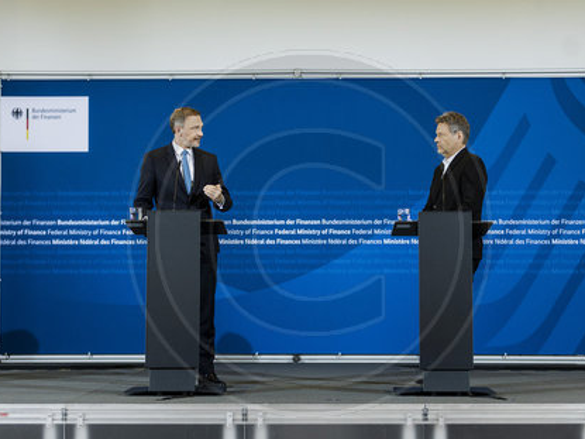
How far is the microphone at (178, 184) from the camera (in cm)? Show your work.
Edge pixels: (181, 158), (176, 210)
Actual size parallel to the image plane ≈ 32.9 cm
Size in the image = √((181 - 176)² + (210 - 158)²) = 52 px
Focal length ≈ 850 px
Depth = focal length × actual size / size in the image = 850 × 32.9 / 52 = 537.8 cm
